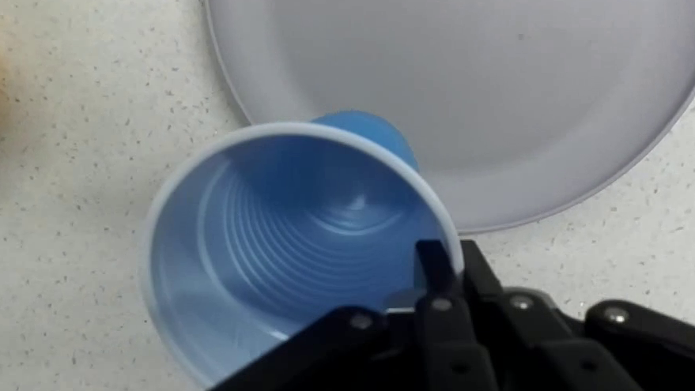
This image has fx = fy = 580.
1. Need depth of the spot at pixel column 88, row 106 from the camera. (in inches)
13.2in from the camera.
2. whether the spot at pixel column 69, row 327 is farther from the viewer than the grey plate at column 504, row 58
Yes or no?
Yes.
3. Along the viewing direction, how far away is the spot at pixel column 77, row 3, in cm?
The spot at pixel column 77, row 3 sits about 32.4cm away.
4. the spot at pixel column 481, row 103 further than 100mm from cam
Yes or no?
Yes.
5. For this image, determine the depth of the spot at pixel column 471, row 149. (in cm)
32.3cm or so.
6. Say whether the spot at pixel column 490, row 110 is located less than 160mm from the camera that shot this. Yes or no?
No.
